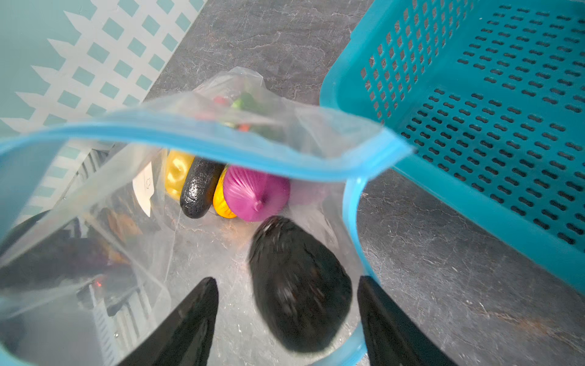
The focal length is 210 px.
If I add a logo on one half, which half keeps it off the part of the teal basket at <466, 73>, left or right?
left
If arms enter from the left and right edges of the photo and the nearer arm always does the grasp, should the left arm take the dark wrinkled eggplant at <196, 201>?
yes
